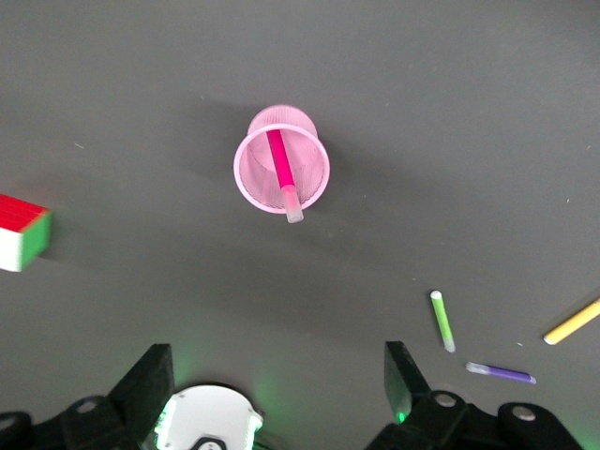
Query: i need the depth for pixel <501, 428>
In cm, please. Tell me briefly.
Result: It's roughly 9.6 cm from the lens.
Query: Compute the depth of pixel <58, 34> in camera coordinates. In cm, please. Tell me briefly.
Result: Depth: 36.0 cm.
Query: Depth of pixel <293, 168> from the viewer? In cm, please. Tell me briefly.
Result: Approximately 42.5 cm.
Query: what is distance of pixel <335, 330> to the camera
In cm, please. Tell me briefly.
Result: 57.4 cm from the camera.
